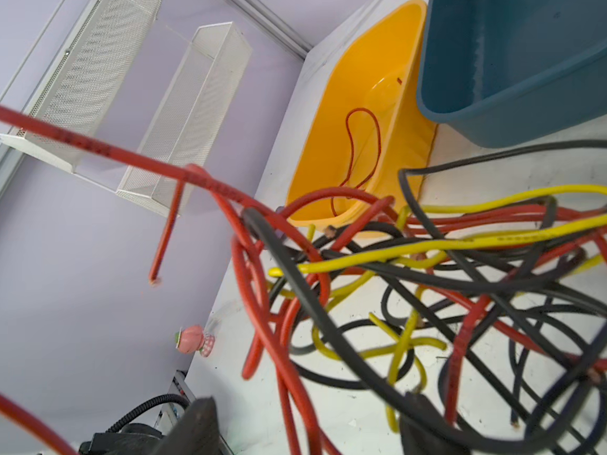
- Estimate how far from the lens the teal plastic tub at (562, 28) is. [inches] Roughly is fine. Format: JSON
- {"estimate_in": 11}
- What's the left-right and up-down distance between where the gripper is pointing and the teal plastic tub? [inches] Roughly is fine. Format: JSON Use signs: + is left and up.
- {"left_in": -8, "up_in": 3}
